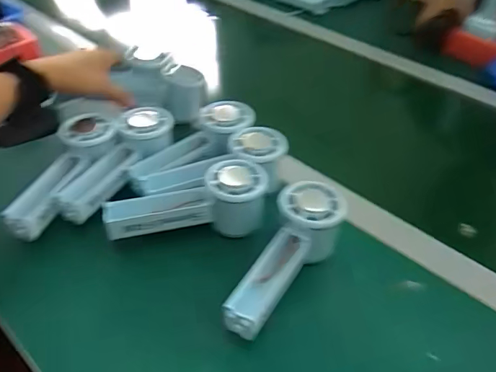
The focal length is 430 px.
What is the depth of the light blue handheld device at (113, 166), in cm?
45.7
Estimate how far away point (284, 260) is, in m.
0.344
